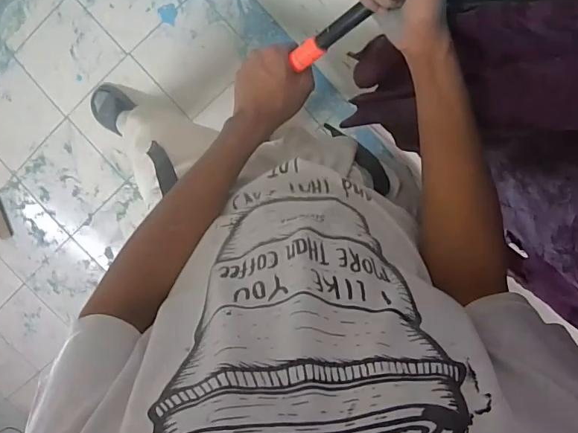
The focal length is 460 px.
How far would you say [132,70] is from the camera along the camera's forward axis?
1403mm

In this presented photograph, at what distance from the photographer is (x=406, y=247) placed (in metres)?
0.421

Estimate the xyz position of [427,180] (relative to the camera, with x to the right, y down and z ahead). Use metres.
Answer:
(0.137, -0.032, 0.439)

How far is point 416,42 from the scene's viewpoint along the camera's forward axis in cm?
39.9

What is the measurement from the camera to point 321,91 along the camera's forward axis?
4.832ft

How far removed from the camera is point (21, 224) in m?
1.449

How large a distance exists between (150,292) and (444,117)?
1.056ft

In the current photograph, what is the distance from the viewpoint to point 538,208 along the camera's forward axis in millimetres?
619

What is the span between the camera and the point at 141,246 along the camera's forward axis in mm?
426

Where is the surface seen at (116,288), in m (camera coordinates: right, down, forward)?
(-0.159, 0.072, 0.406)

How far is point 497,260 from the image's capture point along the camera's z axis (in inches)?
16.13

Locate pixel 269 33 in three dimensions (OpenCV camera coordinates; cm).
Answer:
(-5.9, -60.1, 142.2)

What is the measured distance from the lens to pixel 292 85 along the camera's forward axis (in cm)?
50.4

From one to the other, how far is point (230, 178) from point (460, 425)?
33.8cm

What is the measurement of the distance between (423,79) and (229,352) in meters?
0.309
